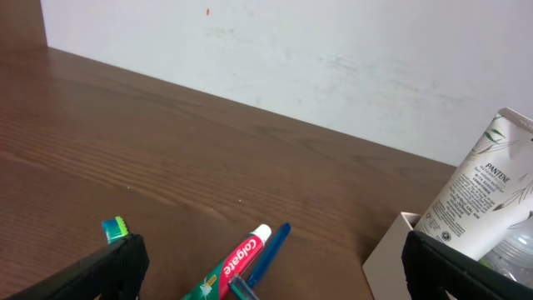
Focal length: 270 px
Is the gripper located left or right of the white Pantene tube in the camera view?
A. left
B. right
A.
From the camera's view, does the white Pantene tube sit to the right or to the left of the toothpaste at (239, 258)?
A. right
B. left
A.
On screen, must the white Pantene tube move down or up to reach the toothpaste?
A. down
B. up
A.
